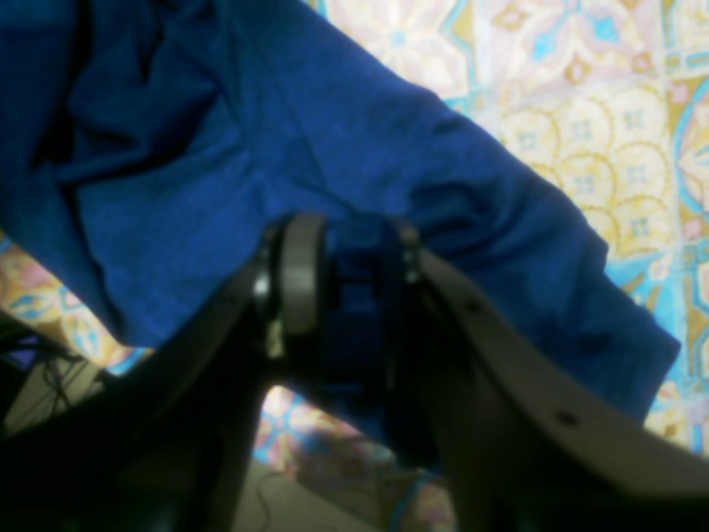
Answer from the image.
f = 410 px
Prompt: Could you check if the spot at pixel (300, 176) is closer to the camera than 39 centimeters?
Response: Yes

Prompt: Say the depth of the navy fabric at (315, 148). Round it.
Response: 18 centimeters

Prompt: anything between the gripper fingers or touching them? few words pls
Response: can't tell for sure

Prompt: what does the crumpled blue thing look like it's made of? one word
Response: Fabric

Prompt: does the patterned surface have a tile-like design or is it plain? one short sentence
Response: It has a tile-like design.

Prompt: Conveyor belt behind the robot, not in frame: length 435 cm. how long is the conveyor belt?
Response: The conveyor belt is 435 cm long.

